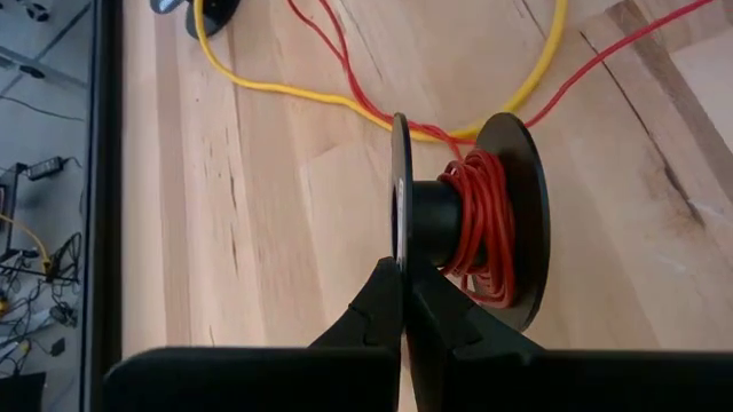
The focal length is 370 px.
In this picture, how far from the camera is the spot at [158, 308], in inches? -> 10.1 inches
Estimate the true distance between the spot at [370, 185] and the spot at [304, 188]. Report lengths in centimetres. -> 4.4 centimetres
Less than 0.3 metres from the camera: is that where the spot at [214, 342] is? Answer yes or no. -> yes
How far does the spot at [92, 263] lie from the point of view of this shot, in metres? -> 0.275 metres
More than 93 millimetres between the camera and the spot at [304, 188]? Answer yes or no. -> yes
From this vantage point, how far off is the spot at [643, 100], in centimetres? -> 14.1 centimetres
